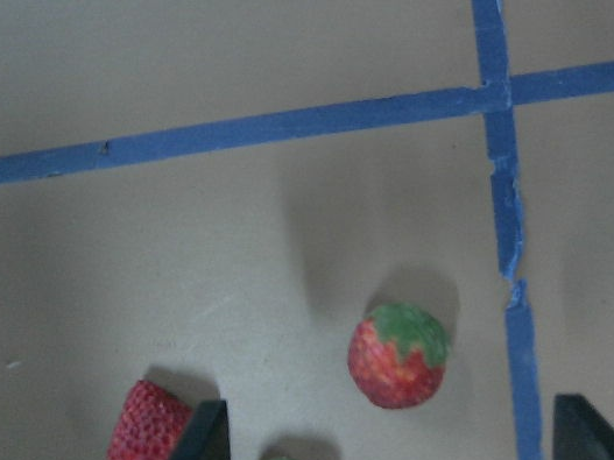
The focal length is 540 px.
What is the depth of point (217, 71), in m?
0.188
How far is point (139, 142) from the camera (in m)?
0.192
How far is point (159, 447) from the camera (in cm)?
17.8
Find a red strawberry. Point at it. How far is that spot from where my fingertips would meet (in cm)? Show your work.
Where the fingertips would meet: at (387, 410), depth ≈ 16.0 cm
Red strawberry: at (397, 353), depth ≈ 17.4 cm
Ahead = object depth − fingertip depth = 17.4 − 16.0 = 1.4 cm
Right of the fingertips ≈ 0.4 cm
Down from the fingertips ≈ -1.4 cm
Distance = √(ahead² + right² + down²) = √(1.4² + 0.4² + (-1.4)²) = 2.0 cm
